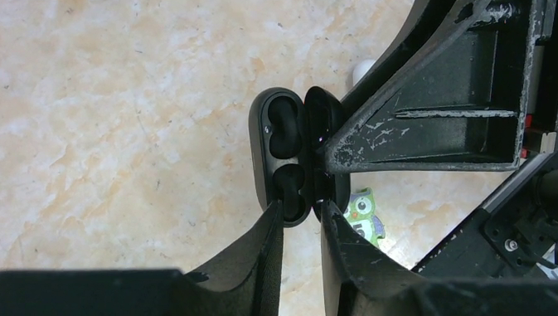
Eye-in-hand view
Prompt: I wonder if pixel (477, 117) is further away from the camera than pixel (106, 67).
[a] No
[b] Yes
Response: [a]

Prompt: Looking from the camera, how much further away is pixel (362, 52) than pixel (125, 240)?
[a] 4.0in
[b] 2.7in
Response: [b]

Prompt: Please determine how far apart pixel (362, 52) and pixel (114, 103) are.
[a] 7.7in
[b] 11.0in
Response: [b]

